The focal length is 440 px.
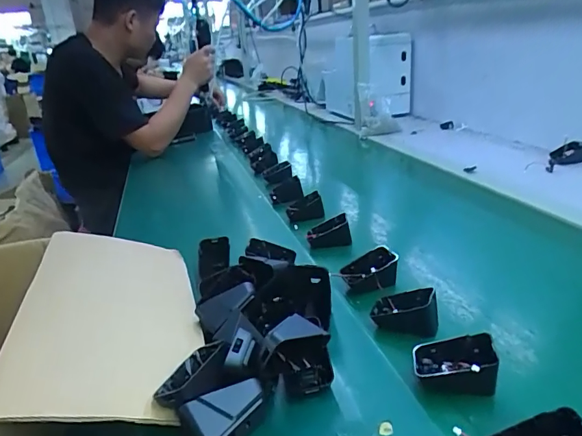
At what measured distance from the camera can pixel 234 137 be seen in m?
1.480

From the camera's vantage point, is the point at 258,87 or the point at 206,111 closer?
the point at 206,111

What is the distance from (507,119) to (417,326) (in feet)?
4.384

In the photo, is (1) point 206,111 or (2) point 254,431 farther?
(1) point 206,111

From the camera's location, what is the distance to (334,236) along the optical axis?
0.665 metres

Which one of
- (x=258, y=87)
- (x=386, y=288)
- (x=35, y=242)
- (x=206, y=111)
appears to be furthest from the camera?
(x=258, y=87)

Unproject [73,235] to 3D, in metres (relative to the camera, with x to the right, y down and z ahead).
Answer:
(-0.308, 0.025, 0.621)

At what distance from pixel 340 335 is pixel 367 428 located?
132 millimetres

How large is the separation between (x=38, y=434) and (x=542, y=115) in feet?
5.527

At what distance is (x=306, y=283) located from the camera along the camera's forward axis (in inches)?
19.70

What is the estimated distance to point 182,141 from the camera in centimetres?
159.2

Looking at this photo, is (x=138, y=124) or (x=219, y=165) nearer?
(x=219, y=165)

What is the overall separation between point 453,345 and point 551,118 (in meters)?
1.454

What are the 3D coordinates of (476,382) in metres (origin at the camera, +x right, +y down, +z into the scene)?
(0.164, 0.146, 0.388)

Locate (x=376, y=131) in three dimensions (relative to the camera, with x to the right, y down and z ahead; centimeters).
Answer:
(26.2, -26.6, 134.1)

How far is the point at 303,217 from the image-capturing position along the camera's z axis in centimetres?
78.4

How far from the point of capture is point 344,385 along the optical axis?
1.328 ft

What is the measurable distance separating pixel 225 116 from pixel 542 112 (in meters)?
1.180

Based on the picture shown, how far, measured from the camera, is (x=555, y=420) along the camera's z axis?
1.018 ft

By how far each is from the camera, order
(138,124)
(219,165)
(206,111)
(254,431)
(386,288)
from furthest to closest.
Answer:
(206,111) > (138,124) > (219,165) > (386,288) > (254,431)

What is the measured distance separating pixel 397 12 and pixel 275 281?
3.911 feet

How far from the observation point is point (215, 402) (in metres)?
0.345

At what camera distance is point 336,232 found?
661 millimetres
